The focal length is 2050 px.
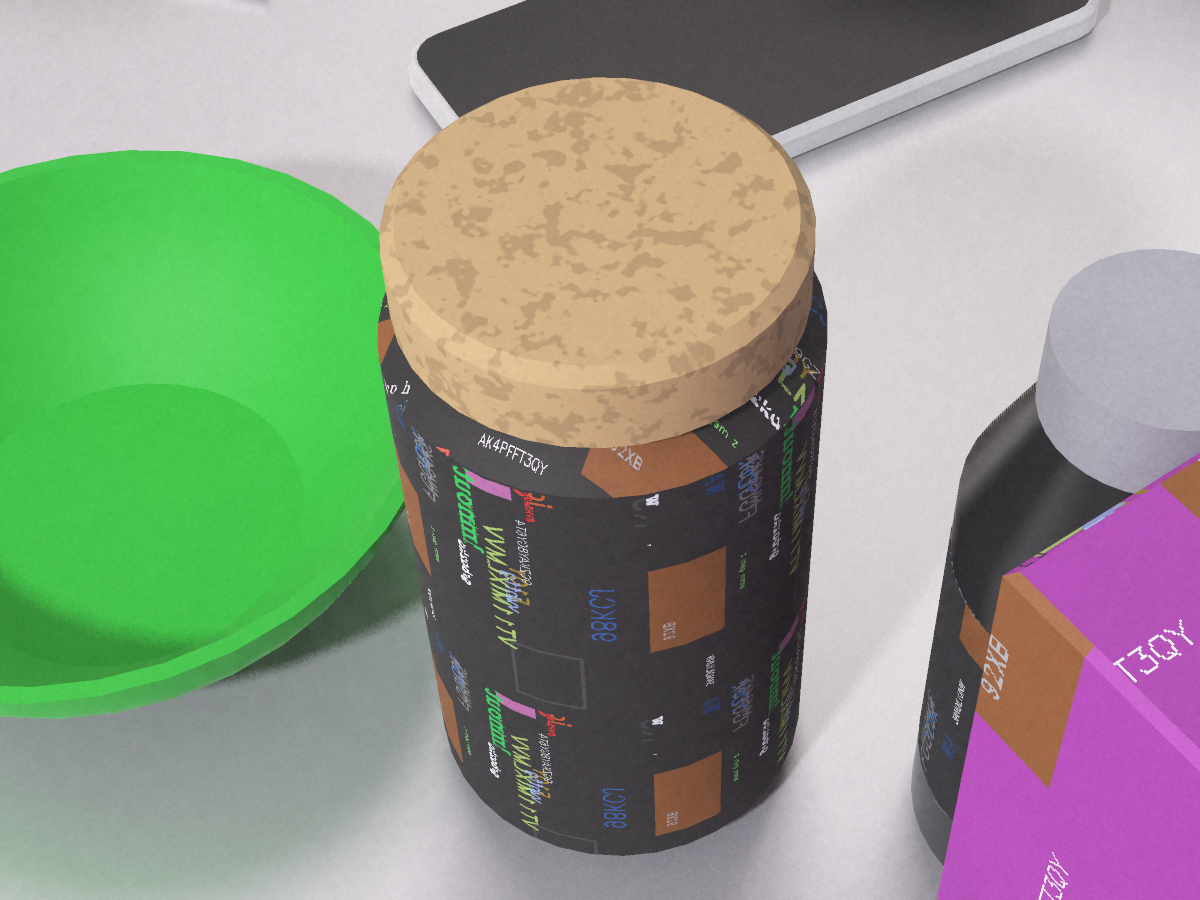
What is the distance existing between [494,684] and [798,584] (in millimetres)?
47

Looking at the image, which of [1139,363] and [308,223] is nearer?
[1139,363]

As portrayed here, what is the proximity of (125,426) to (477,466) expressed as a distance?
0.152 m

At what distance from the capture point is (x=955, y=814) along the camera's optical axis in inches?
6.99

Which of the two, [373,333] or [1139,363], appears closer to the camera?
[1139,363]

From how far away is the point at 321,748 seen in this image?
35.0cm

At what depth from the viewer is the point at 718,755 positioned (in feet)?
1.023

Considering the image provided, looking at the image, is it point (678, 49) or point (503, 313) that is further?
point (678, 49)

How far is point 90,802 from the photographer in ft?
1.130

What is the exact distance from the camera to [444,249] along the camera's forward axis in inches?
10.06

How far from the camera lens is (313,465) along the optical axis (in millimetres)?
380

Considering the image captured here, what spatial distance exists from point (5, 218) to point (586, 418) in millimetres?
183

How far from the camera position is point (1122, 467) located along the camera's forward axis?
25.0 cm

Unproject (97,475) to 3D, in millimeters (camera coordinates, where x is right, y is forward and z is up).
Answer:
(-94, 384, -5)

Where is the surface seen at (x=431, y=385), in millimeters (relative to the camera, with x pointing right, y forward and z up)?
(-21, 257, 8)

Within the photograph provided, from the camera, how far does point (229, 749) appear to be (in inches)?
13.78

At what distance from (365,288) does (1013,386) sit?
0.411ft
